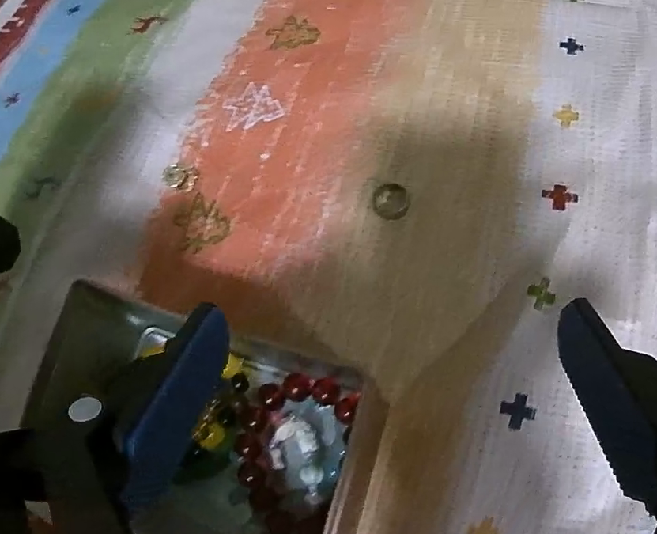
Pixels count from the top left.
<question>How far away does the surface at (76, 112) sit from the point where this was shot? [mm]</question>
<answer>334 millimeters</answer>
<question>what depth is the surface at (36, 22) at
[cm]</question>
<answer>41.1 centimeters</answer>
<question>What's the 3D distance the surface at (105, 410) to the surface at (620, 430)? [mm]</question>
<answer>96 millimeters</answer>
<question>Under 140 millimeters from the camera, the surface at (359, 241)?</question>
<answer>no</answer>
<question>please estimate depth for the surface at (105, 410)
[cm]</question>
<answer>8.2 centimeters</answer>
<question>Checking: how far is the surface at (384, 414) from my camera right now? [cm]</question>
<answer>21.9 centimeters</answer>
